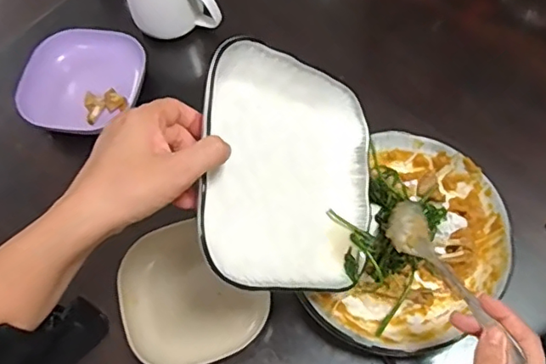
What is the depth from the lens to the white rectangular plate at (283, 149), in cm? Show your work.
Edge pixels: (258, 40), (258, 290)
Actual size parallel to the image plane ≈ 21.8 cm
Size in the image = 290 − 40 = 250 px
Focal length ≈ 560 px
Distance = focal length × actual size ÷ size in the image = 560 × 21.8 ÷ 250 = 48.8 cm
